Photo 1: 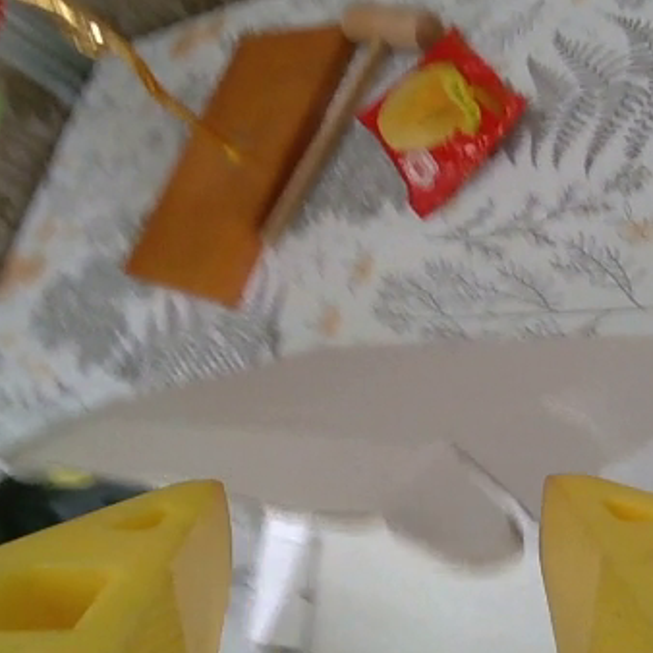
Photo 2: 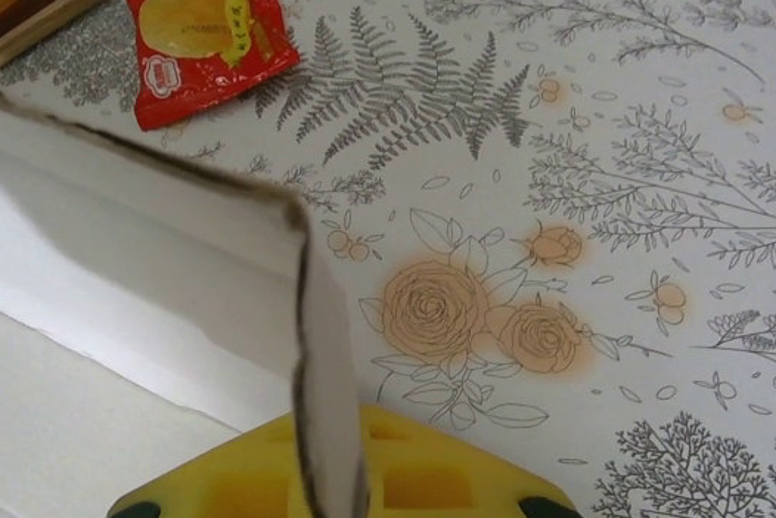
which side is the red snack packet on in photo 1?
right

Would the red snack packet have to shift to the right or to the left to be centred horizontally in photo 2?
right

